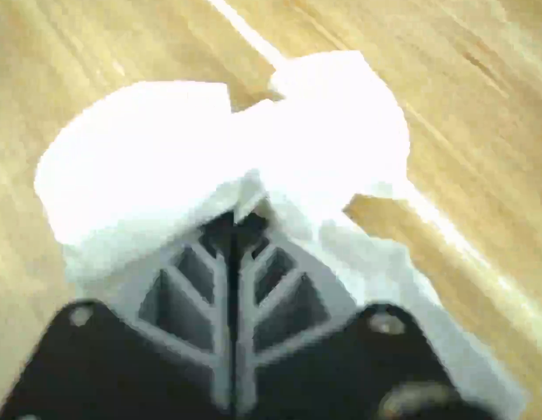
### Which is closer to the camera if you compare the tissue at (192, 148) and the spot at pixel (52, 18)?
tissue at (192, 148)

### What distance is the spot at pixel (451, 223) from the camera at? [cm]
13.7

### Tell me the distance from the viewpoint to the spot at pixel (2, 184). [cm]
11.6

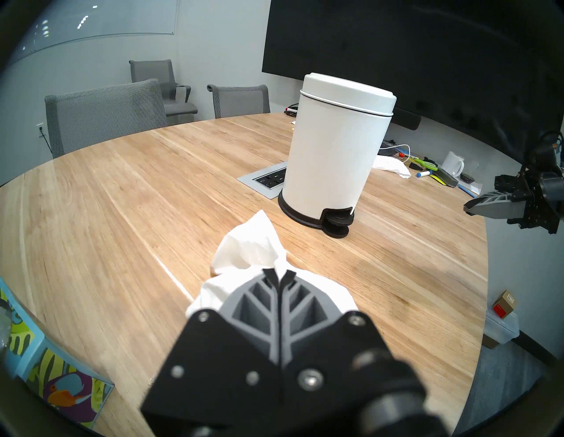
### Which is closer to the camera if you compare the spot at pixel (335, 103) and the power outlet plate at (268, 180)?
spot at pixel (335, 103)

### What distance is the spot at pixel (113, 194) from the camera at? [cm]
41.9

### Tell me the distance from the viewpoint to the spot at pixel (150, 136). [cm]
69.7

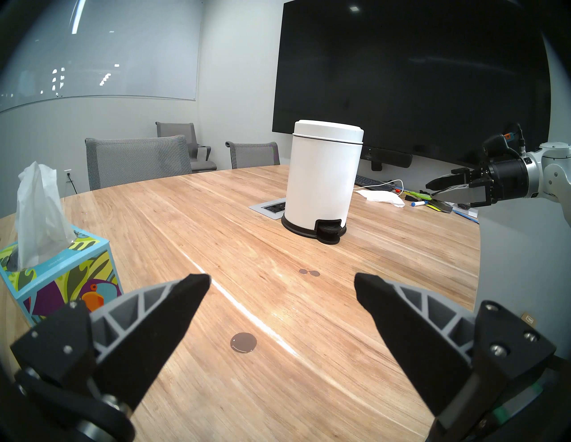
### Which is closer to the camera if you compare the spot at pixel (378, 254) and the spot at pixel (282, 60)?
spot at pixel (378, 254)

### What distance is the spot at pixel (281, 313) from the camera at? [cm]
30.9

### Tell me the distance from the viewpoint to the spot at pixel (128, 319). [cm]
6.8

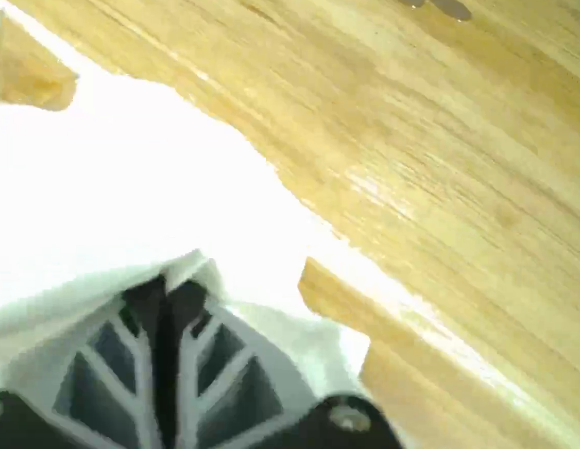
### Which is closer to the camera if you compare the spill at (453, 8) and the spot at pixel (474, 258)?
spot at pixel (474, 258)

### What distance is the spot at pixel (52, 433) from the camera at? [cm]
6.7

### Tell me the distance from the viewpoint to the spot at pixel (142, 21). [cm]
16.5

